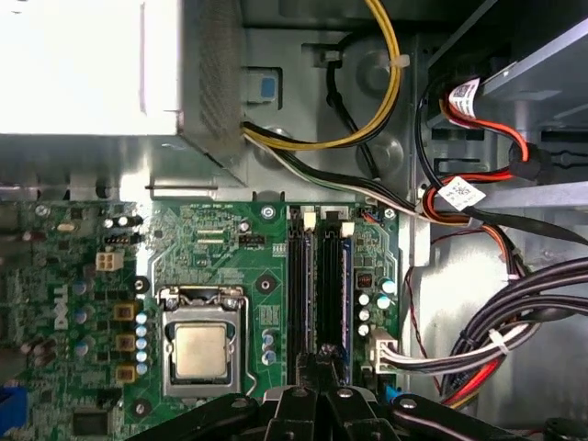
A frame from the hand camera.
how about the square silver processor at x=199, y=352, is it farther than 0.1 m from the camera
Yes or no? Yes.
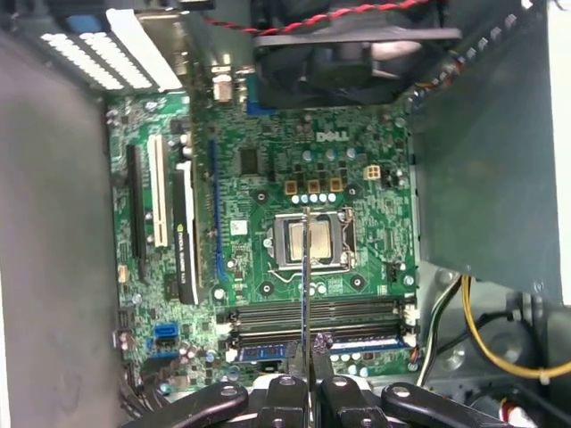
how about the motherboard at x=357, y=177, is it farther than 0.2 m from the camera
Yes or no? Yes.
